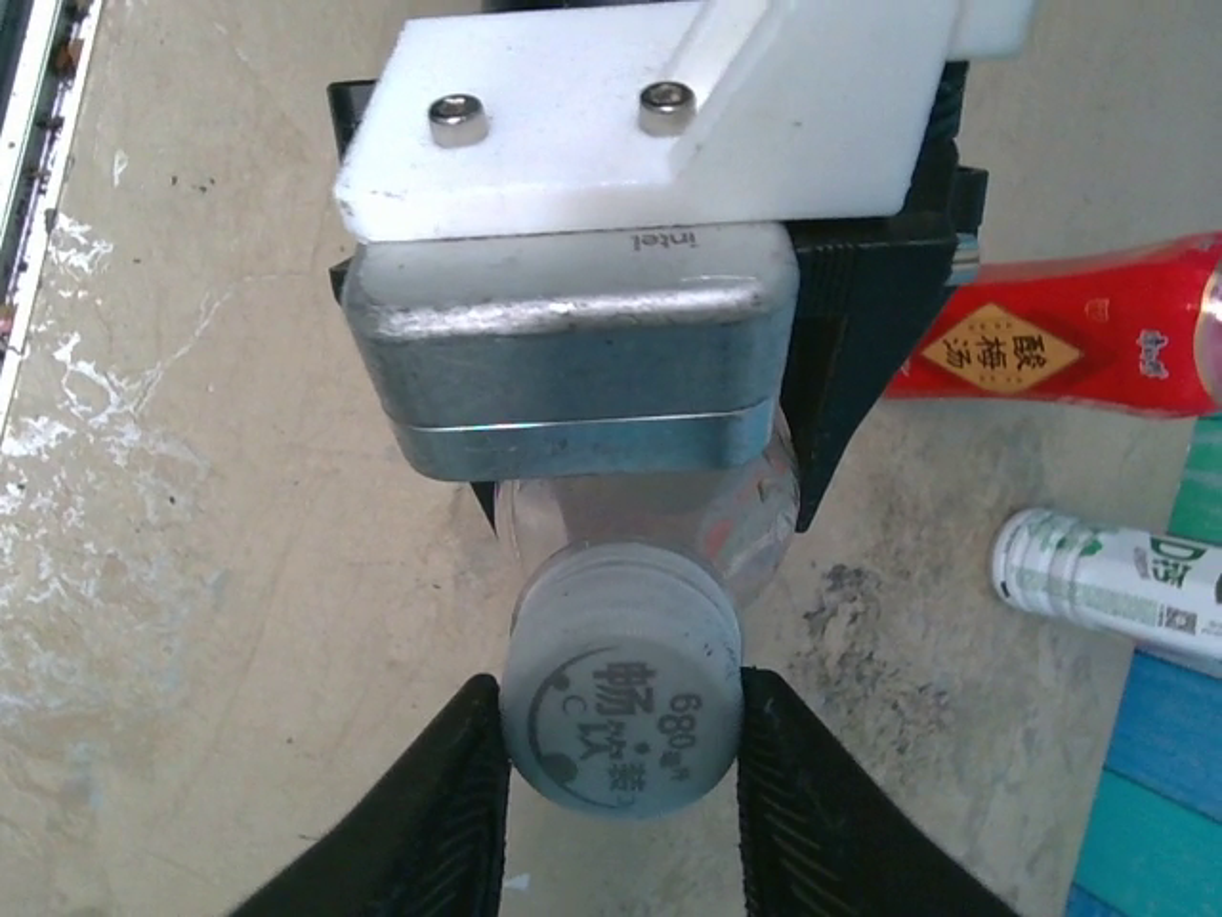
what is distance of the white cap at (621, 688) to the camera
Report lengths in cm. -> 8.9 centimeters
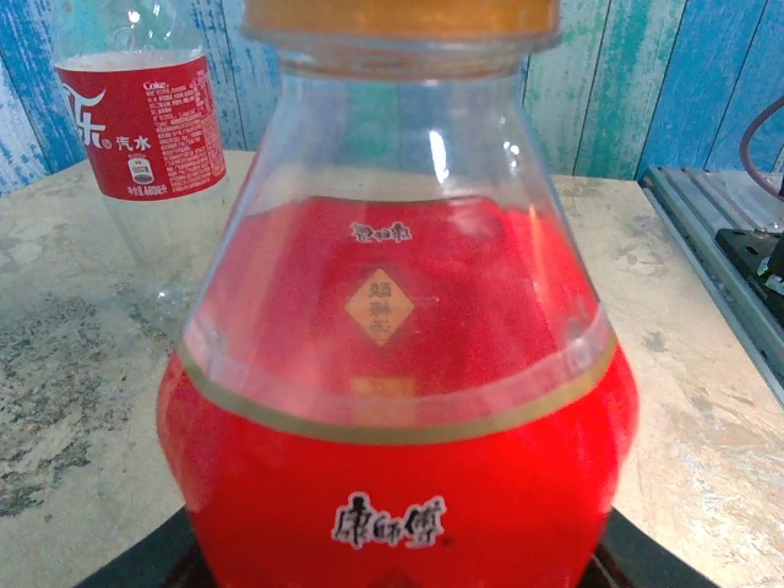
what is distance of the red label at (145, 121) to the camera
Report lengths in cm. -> 23.1 centimeters
